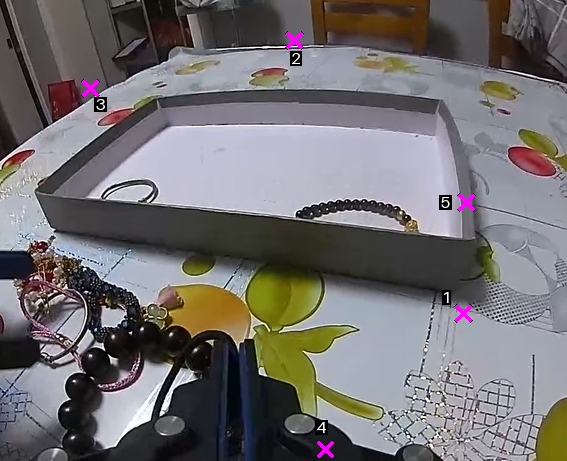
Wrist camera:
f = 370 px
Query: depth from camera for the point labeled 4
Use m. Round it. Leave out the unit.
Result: 0.07
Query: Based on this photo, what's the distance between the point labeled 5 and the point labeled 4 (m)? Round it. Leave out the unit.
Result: 0.16
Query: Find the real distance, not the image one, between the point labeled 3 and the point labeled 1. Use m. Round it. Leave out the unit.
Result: 2.70
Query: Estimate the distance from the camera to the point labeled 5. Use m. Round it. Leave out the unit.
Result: 0.19
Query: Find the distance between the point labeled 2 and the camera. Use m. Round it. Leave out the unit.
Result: 1.37
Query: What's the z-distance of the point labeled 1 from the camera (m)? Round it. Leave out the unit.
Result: 0.17
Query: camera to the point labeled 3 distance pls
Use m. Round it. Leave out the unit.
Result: 2.23
